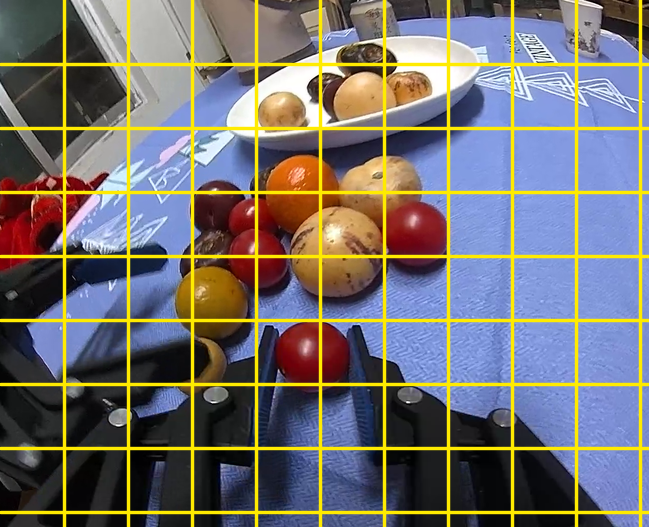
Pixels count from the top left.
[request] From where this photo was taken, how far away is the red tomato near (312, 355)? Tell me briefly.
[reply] Around 10 cm.
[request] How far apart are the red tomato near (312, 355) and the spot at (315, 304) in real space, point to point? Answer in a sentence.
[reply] It's about 5 cm.
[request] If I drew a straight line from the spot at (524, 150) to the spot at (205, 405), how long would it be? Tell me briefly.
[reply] 23 cm or so.
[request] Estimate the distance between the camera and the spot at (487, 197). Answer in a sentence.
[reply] It's about 16 cm away.
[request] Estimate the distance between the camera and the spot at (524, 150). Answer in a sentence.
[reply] It's about 17 cm away.
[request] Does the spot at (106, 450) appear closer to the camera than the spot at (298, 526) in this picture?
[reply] yes
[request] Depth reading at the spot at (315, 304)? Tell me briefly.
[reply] Estimated at 15 cm.
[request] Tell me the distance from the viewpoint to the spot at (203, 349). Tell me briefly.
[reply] Around 10 cm.
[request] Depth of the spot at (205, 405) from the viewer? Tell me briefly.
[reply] Roughly 7 cm.
